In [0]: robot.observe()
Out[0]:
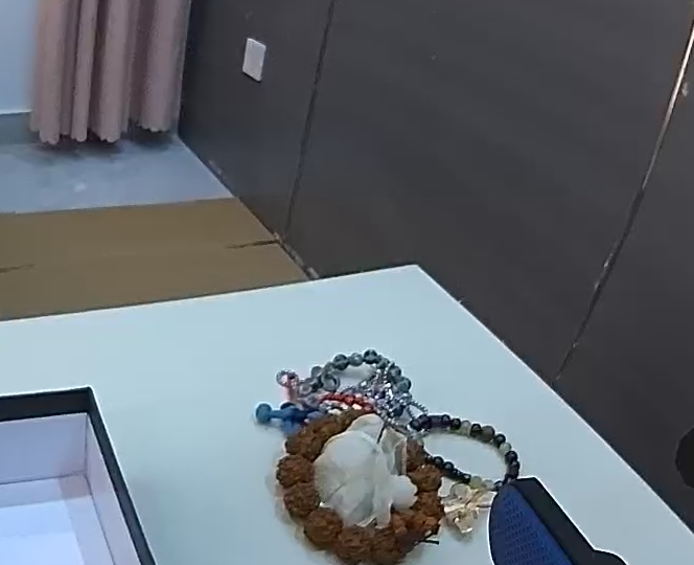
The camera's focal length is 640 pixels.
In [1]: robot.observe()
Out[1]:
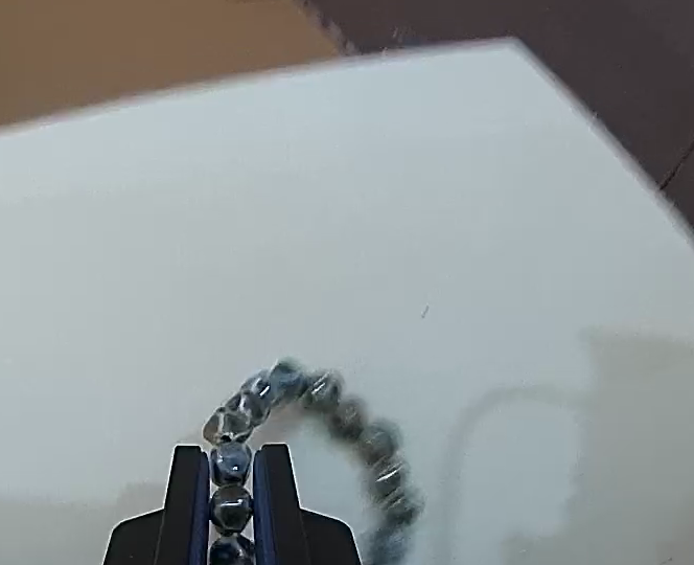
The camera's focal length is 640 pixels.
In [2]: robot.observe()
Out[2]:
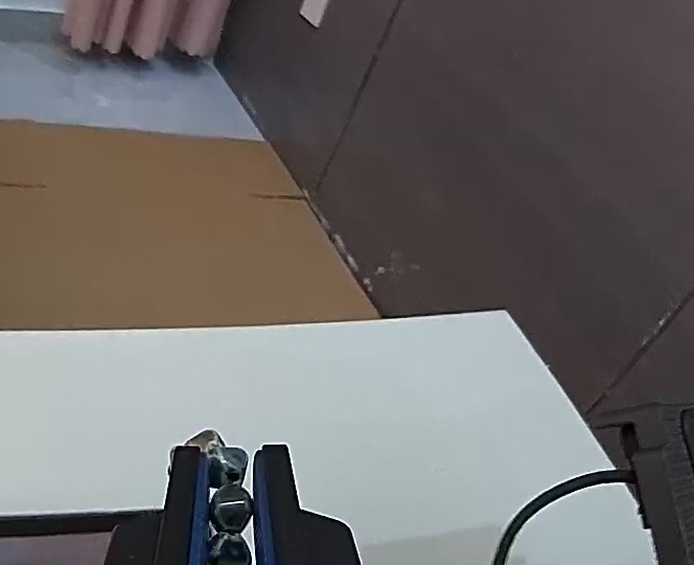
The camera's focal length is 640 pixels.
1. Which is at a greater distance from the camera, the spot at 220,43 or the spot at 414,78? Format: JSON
{"value": "spot at 220,43"}
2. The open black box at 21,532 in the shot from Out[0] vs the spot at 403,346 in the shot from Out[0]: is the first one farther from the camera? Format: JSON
{"value": false}
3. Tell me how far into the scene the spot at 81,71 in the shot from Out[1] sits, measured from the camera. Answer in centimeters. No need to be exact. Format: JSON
{"value_cm": 87}
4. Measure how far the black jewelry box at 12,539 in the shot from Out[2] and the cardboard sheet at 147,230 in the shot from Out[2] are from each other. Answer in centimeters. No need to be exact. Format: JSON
{"value_cm": 98}
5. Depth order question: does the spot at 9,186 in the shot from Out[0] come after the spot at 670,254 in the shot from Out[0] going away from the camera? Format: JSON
{"value": true}
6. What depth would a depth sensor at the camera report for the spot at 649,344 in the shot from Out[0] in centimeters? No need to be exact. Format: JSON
{"value_cm": 74}
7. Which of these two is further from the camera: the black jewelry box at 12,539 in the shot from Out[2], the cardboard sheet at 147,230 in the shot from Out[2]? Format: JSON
{"value": "cardboard sheet"}
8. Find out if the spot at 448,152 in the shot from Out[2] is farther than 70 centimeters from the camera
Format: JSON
{"value": true}
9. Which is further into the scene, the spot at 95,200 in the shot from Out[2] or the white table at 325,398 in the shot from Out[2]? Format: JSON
{"value": "spot at 95,200 in the shot from Out[2]"}
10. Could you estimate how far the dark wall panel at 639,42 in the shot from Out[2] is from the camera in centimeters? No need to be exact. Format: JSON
{"value_cm": 74}
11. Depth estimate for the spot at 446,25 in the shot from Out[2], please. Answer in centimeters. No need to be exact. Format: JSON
{"value_cm": 103}
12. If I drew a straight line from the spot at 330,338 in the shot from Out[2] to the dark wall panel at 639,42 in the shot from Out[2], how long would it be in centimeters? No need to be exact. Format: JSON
{"value_cm": 63}
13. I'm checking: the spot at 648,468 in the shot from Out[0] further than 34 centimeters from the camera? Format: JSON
{"value": true}
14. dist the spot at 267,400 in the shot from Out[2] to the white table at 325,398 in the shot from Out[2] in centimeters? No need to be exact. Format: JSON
{"value_cm": 4}
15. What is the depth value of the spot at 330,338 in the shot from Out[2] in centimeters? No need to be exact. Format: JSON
{"value_cm": 40}
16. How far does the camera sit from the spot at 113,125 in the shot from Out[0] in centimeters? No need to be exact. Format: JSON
{"value_cm": 164}
